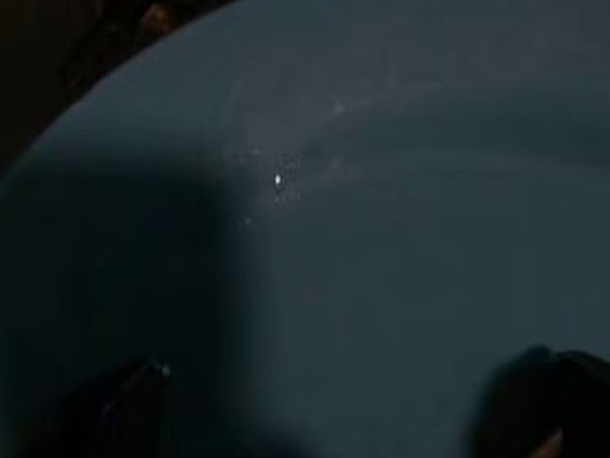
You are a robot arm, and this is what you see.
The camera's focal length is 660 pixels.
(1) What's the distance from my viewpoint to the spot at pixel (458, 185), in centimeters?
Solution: 12.2
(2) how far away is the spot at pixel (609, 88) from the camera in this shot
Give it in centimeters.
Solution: 11.4
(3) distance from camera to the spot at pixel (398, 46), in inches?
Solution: 4.6
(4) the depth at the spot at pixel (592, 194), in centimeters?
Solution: 12.1
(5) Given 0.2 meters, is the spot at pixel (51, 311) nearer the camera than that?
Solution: yes
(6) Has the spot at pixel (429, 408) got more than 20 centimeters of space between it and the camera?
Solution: no
